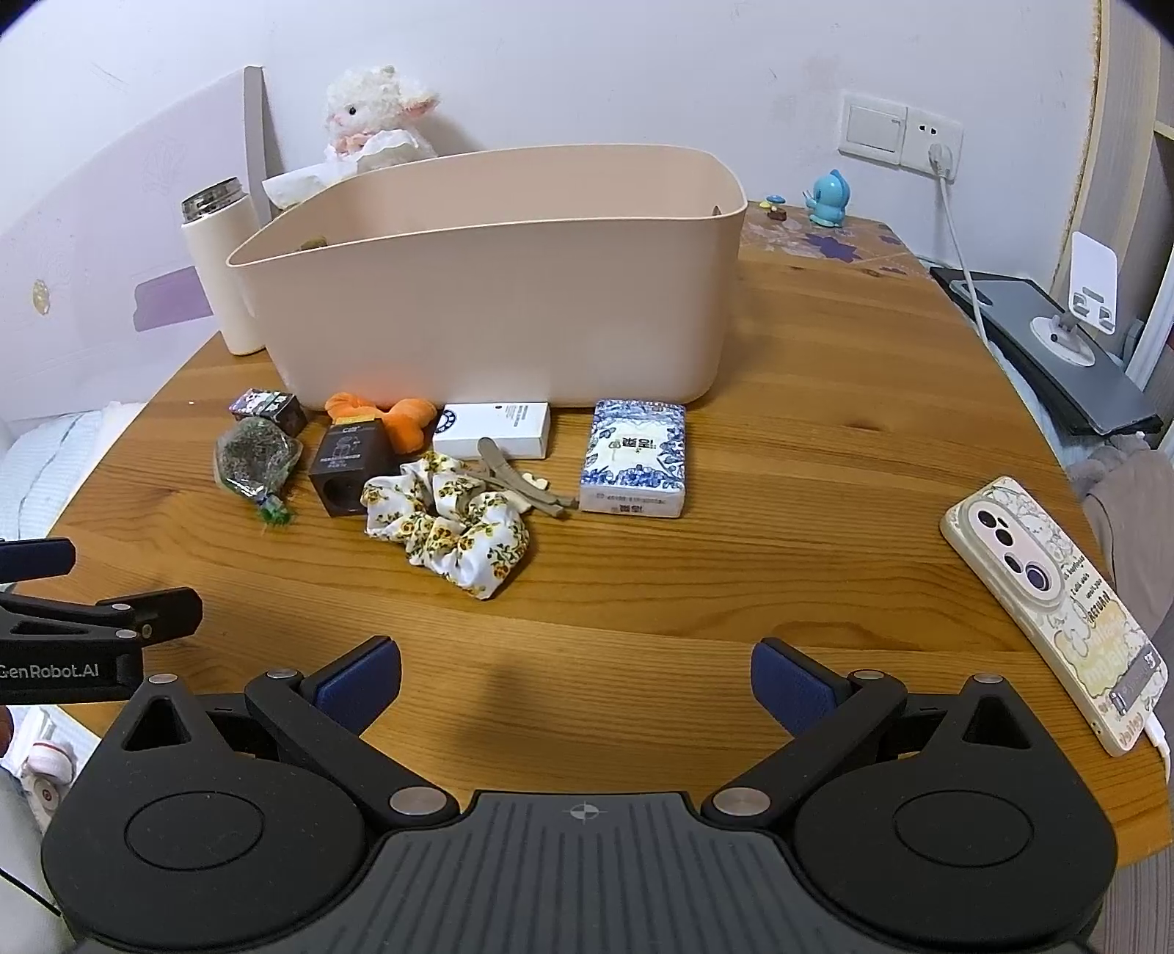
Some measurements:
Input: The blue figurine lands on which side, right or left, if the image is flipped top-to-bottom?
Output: right
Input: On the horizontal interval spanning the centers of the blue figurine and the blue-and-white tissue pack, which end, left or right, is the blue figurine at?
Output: right
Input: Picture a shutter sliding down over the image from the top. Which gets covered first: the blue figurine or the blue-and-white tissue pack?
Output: the blue figurine
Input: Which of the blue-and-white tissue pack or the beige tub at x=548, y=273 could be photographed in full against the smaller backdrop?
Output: the blue-and-white tissue pack
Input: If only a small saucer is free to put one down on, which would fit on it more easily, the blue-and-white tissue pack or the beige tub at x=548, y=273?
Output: the blue-and-white tissue pack
